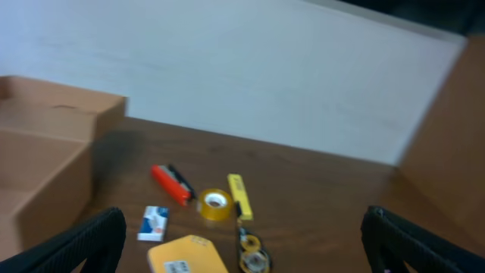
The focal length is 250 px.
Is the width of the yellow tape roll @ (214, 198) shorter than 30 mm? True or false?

False

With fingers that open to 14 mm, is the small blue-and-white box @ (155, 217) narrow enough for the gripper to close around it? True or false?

False

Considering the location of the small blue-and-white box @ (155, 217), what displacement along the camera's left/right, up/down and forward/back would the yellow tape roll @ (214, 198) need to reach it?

Left: 78 mm / down: 11 mm / back: 67 mm

